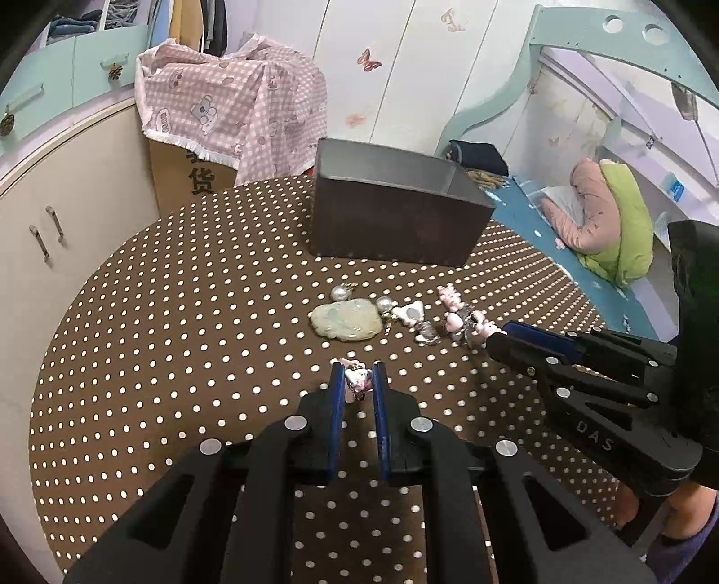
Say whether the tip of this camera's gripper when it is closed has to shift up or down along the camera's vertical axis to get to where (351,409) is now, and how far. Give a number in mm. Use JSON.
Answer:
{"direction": "down", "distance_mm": 23}

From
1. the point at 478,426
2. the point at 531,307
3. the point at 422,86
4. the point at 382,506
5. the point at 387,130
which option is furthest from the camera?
the point at 387,130

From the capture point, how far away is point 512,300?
0.23m

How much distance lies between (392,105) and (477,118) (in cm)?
47.6

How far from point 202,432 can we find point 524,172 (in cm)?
197.3

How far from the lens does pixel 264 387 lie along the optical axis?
139 millimetres

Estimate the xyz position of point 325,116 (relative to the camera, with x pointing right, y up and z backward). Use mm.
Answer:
(-165, 875, -1101)

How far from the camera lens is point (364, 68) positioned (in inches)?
40.70

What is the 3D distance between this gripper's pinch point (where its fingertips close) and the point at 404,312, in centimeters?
6.9

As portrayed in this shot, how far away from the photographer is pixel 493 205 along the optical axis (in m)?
0.20

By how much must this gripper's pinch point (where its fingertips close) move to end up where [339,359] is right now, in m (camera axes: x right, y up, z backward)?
(-0.012, 0.001, -0.030)

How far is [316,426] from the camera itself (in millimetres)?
79

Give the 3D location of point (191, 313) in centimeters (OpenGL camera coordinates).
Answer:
(-11.0, -0.8, -15.6)

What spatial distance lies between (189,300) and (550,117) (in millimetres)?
1959

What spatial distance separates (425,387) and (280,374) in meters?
0.09

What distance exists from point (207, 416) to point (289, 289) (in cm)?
10.0

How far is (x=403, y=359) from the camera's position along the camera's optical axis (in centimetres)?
17.0

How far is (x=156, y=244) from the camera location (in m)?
0.19

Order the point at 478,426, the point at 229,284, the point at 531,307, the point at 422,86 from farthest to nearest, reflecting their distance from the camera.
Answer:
1. the point at 422,86
2. the point at 531,307
3. the point at 229,284
4. the point at 478,426

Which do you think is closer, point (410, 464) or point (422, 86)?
point (410, 464)

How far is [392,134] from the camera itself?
1.33m

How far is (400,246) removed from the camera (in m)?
0.22

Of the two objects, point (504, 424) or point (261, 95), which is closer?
point (504, 424)

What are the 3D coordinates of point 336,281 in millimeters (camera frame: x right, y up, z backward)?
(-17, 14, -201)

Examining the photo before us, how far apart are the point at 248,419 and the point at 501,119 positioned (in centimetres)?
177.0

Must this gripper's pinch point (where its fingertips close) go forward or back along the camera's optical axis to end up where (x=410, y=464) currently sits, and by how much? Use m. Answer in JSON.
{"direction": "back", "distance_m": 0.065}

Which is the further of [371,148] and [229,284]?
[371,148]
